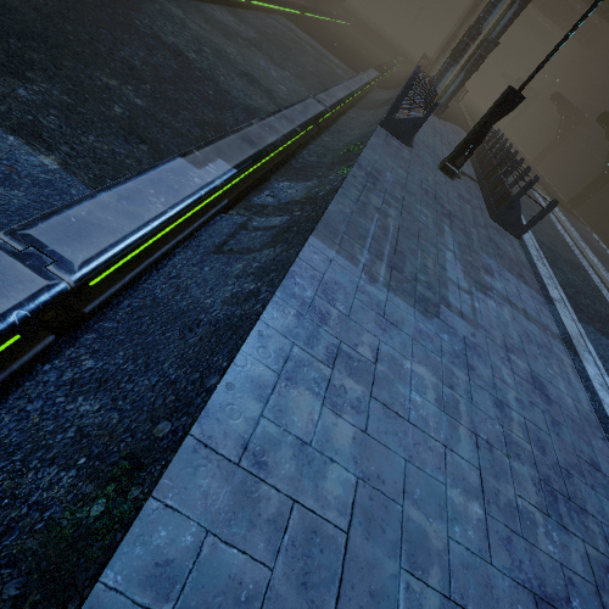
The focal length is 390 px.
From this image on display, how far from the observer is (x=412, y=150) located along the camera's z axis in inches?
460

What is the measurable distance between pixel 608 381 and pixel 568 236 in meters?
12.4

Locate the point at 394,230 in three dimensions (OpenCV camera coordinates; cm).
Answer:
(144, -118, 650)

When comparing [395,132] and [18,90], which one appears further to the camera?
[395,132]

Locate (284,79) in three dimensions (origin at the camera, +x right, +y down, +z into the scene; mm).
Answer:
(-733, -7681, 13765)

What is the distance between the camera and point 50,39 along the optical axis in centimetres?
683

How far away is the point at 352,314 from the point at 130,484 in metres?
2.66

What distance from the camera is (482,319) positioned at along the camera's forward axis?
603cm

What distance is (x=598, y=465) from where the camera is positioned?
492cm

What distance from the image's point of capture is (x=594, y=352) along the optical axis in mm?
8087

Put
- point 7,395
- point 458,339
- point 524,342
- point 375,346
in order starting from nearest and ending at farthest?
1. point 7,395
2. point 375,346
3. point 458,339
4. point 524,342

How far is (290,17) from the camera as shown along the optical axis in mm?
24425

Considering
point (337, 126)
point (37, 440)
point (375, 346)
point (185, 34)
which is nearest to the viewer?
point (37, 440)

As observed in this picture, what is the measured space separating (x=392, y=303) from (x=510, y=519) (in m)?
2.45

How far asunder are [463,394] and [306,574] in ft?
9.30

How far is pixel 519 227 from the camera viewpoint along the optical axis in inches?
439

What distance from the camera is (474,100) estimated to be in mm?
64818

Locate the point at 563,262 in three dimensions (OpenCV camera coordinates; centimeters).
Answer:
(810, -128, 1281)

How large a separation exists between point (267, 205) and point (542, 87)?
59917 mm

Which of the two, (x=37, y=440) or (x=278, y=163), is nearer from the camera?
(x=37, y=440)

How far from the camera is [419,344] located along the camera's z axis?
4507 mm

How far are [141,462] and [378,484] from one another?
5.45 ft

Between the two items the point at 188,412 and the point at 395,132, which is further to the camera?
the point at 395,132
